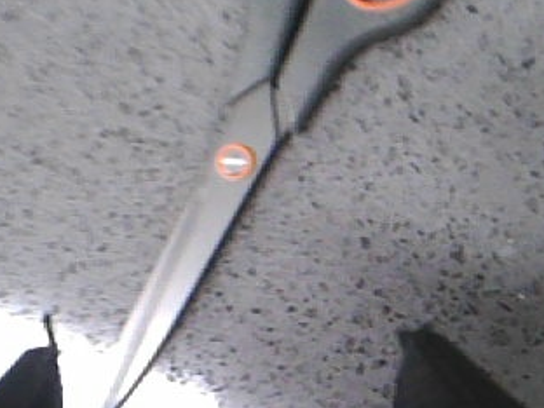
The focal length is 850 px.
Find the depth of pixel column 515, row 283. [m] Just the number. 0.232
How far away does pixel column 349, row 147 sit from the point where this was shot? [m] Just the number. 0.243
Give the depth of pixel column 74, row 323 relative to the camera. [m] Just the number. 0.249
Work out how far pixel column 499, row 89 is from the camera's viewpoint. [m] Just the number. 0.239
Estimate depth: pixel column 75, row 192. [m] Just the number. 0.253
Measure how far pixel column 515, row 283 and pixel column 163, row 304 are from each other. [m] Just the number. 0.096
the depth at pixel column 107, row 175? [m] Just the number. 0.253
